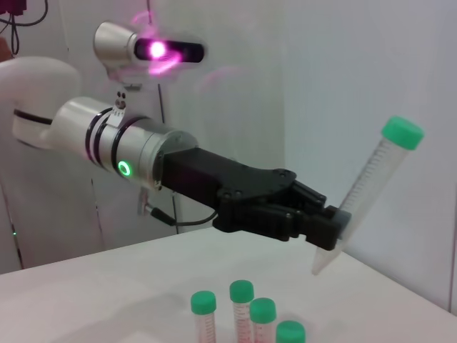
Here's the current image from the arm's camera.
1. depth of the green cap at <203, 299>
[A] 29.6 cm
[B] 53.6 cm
A
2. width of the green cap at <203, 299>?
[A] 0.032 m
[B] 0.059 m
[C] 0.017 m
C
